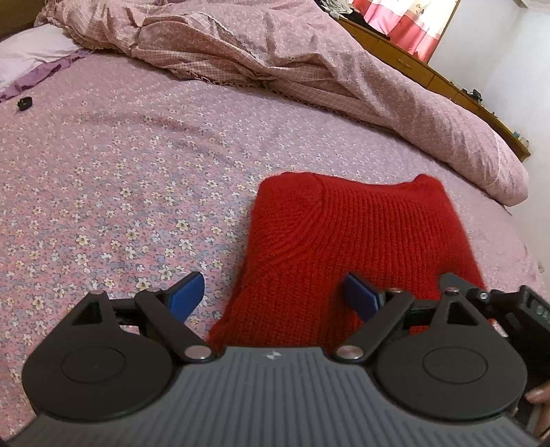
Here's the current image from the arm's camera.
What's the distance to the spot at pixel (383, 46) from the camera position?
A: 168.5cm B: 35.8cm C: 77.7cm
A: 168.5cm
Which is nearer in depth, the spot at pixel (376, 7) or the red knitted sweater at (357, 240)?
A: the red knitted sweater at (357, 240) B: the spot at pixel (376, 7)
A: the red knitted sweater at (357, 240)
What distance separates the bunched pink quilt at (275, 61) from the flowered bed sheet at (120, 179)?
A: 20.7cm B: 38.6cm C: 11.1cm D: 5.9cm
B: 38.6cm
